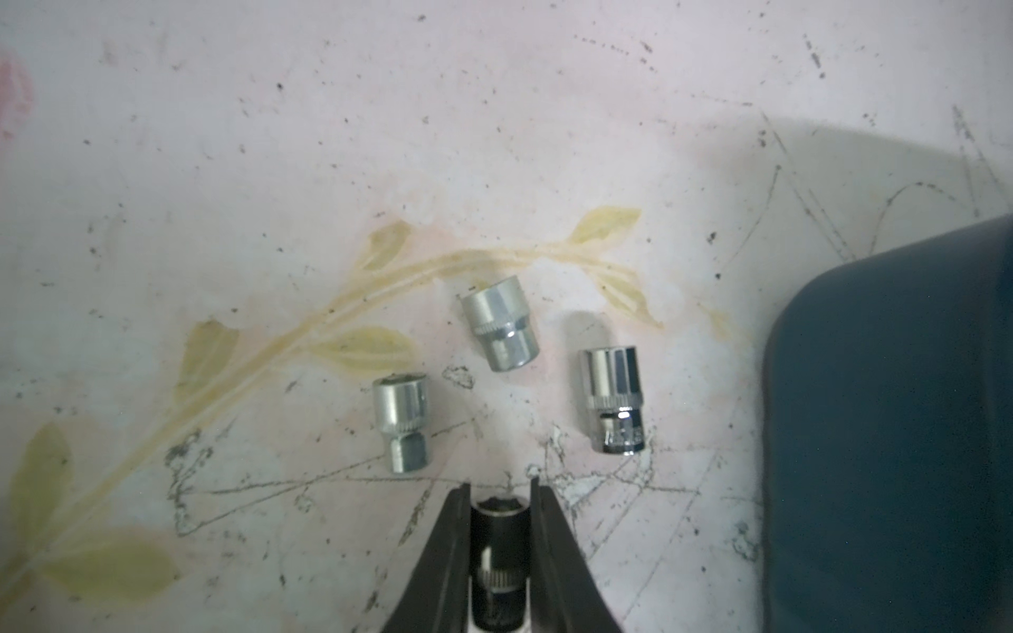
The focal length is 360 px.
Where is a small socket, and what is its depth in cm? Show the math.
Position in the image: (399, 392)
Opposite edges: (376, 424), (427, 422)
Size in the image = sqrt((427 - 376)^2 + (424 - 422)^2) = 51 px
Physical size ≈ 1.3 cm
Distance from the camera = focal length * physical size / size in the image = 360 * 1.3 / 51 = 9.2 cm
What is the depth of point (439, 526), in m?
0.079
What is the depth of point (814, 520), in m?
0.102
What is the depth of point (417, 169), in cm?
11.7
